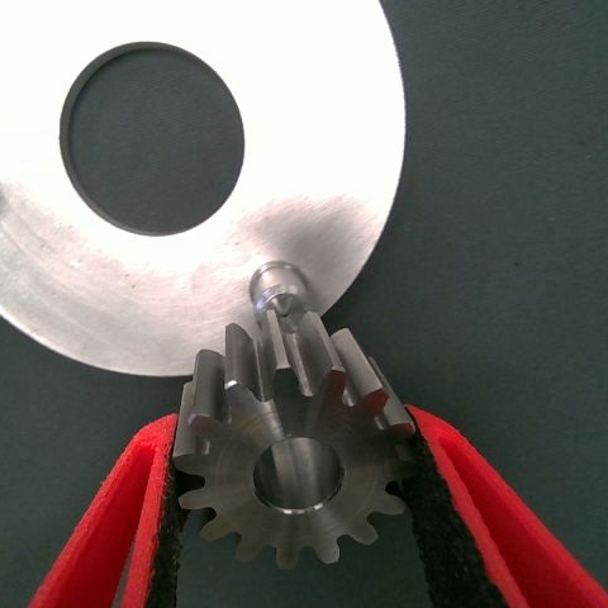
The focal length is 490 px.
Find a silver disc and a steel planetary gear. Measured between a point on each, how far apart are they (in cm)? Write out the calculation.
Silver disc: pixel (122, 300), depth ≈ 14.1 cm
Steel planetary gear: pixel (294, 427), depth ≈ 7.8 cm
Difference across the image ≈ 4.8 cm
Depth difference = 14.1 - 7.8 = 6.3 cm
Distance = √(difference across the image² + depth difference²) = √(4.8² + 6.3²) = 7.9 cm
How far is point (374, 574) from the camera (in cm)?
17.5
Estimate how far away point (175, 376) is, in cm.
15.3
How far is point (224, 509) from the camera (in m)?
0.08
